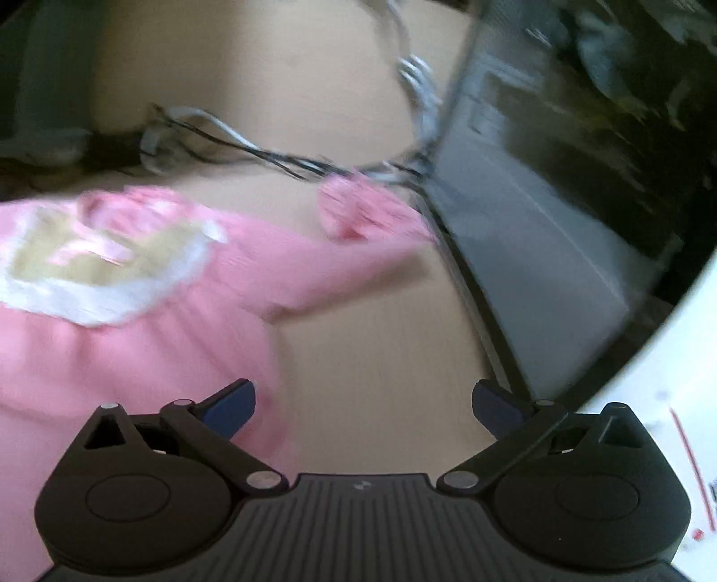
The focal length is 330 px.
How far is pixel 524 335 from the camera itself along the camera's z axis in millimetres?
200

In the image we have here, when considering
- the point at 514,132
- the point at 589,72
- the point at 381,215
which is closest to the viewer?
the point at 589,72

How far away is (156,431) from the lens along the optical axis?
72 mm

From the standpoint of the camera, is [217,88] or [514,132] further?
[217,88]

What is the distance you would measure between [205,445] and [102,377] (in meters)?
0.148

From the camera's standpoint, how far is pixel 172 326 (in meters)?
0.189

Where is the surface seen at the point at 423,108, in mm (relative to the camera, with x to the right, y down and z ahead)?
(79, -254, 380)

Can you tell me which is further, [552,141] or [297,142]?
[297,142]

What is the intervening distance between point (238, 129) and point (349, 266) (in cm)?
27.6

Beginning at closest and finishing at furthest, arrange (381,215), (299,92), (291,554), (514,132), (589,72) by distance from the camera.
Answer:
1. (291,554)
2. (589,72)
3. (514,132)
4. (381,215)
5. (299,92)

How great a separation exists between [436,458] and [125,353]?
0.667 feet

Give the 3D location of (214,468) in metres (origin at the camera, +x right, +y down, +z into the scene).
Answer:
(-0.031, 0.034, 0.058)

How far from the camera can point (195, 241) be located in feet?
0.910

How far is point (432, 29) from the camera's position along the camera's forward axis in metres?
0.316

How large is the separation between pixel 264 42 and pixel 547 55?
1.099 feet

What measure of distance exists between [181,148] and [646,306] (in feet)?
1.630

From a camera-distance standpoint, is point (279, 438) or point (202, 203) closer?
point (279, 438)

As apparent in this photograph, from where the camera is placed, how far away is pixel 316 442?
0.180 m

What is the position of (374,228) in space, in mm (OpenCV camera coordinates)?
(10, -66, 297)

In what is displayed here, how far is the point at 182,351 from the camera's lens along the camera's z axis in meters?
0.178

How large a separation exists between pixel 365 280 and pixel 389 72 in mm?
292

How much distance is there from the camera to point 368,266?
0.300 metres

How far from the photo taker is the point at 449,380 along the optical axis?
23.7 cm
